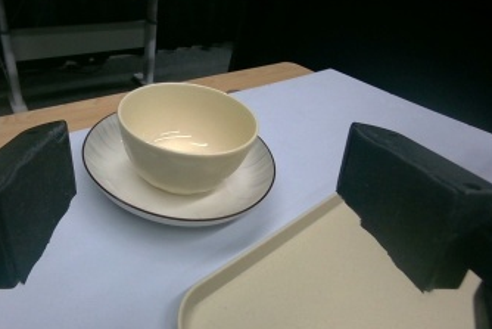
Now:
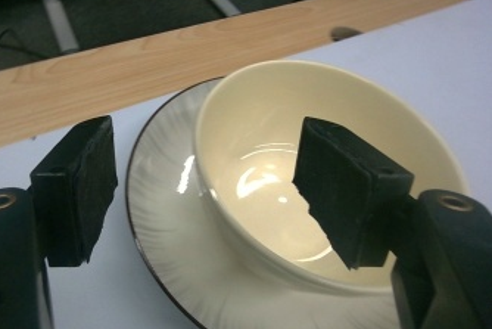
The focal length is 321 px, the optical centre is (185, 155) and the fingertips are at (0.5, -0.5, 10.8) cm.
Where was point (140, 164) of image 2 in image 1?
[91, 144]
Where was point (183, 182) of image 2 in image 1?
[118, 159]
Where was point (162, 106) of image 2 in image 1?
[104, 118]
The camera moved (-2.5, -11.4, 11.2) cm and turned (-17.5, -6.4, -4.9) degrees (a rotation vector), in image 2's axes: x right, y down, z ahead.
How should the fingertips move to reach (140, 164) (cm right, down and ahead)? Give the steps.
Same point in image 1: (91, 144)
Lens distortion: small
With the camera's turn undone = (91, 144) rotated by (17.5, 6.4, 4.9) degrees = (130, 36)
Shift in y = 36 − 164 = -128 px
Pixels from centre = 36 − 155 = -119 px
Depth = (focal length × move down − pixels from centre × move ahead) ÷ shift = (321 × (-11.4) − (-119) × 11.2) ÷ (-128) = (-3659.4 − (-1332.8)) ÷ (-128) = -2326.6 ÷ (-128) = 18.2 cm
Right of the camera = (x − centre x) × depth ÷ focal length = (140 − 185) × 18.2 ÷ 321 = -2.6 cm
Down from the camera = (y − centre y) × depth ÷ focal length = (164 − 155) × 18.2 ÷ 321 = 0.5 cm
From the fingertips = (right, down, depth) − fingertips = (-2.6, 0.5, 18.2) − (0.5, -0.5, 10.8) = (-3.1, 1.0, 7.4) cm
Between the fingers? no
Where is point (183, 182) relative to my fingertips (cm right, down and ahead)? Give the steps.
Same point in image 1: (118, 159)
Lens distortion: small
With the camera's turn undone = (118, 159) rotated by (17.5, 6.4, 4.9) degrees = (157, 55)
Shift in y = 55 − 182 = -127 px
Pixels from centre = 55 − 155 = -100 px
Depth = (focal length × move down − pixels from centre × move ahead) ÷ shift = (321 × (-11.4) − (-100) × 11.2) ÷ (-127) = (-3659.4 − (-1120)) ÷ (-127) = -2539.4 ÷ (-127) = 20.0 cm
Right of the camera = (x − centre x) × depth ÷ focal length = (183 − 185) × 20.0 ÷ 321 = -0.1 cm
Down from the camera = (y − centre y) × depth ÷ focal length = (182 − 155) × 20.0 ÷ 321 = 1.7 cm
From the fingertips = (right, down, depth) − fingertips = (-0.1, 1.7, 20.0) − (0.5, -0.5, 10.8) = (-0.6, 2.2, 9.2) cm
Between the fingers? no
